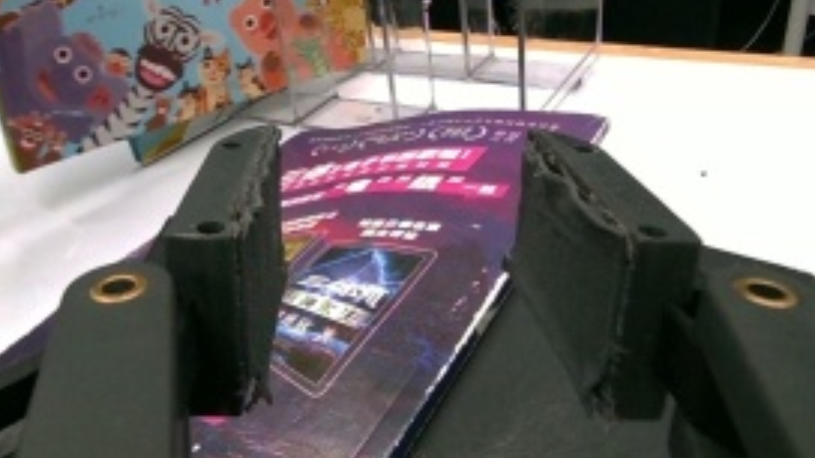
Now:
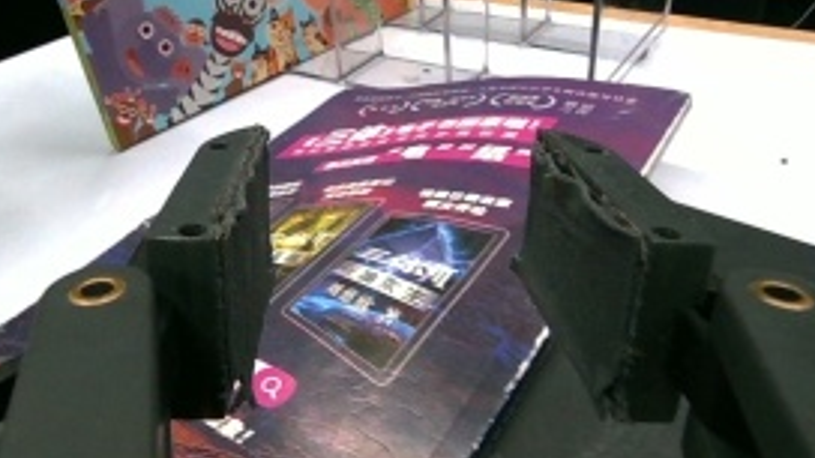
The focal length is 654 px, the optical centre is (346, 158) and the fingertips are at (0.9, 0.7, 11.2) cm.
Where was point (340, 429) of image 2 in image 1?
[277, 438]
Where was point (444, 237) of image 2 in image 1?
[379, 262]
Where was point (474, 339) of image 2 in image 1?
[401, 350]
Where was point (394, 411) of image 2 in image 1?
[326, 418]
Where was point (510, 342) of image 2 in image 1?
[433, 351]
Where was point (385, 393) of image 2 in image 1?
[318, 403]
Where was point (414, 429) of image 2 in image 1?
[344, 433]
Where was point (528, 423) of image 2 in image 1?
[448, 421]
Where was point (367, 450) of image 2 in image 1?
[300, 454]
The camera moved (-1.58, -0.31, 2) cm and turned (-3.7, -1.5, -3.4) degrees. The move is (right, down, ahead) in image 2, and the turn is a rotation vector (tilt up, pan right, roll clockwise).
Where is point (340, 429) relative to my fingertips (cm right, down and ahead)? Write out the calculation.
Same point in image 1: (277, 438)
Lens distortion: small
With the camera's turn undone = (277, 438) rotated by (3.7, 1.5, 3.4) degrees = (281, 385)
Disparity in x = 281 - 340 = -59 px
Pixels from centre = 281 - 346 = -65 px
Depth = (focal length · move right - pixels from centre · move ahead) / disparity = (654 · (-1.58) - (-65) · 2) / (-59) = (-1033.32 - (-130)) / (-59) = -903.32 / (-59) = 15.3 cm
Right of the camera = (x - centre x) · depth / focal length = (340 - 346) · 15.3 / 654 = -0.1 cm
Down from the camera = (y - centre y) · depth / focal length = (429 - 158) · 15.3 / 654 = 6.3 cm
From the fingertips = (right, down, depth) - fingertips = (-0.1, 6.3, 15.3) - (0.9, 0.7, 11.2) = (-1.0, 5.6, 4.1) cm
Between the fingers? no
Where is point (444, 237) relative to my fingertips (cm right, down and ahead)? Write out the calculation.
Same point in image 1: (379, 262)
Lens distortion: small
With the camera's turn undone = (379, 262) rotated by (3.7, 1.5, 3.4) degrees = (391, 221)
Disparity in x = 391 - 444 = -53 px
Pixels from centre = 391 - 346 = 45 px
Depth = (focal length · move right - pixels from centre · move ahead) / disparity = (654 · (-1.58) - 45 · 2) / (-53) = (-1033.32 - 90) / (-53) = -1123.32 / (-53) = 21.2 cm
Right of the camera = (x - centre x) · depth / focal length = (444 - 346) · 21.2 / 654 = 3.2 cm
Down from the camera = (y - centre y) · depth / focal length = (237 - 158) · 21.2 / 654 = 2.6 cm
From the fingertips = (right, down, depth) - fingertips = (3.2, 2.6, 21.2) - (0.9, 0.7, 11.2) = (2.3, 1.9, 10.0) cm
Between the fingers? no
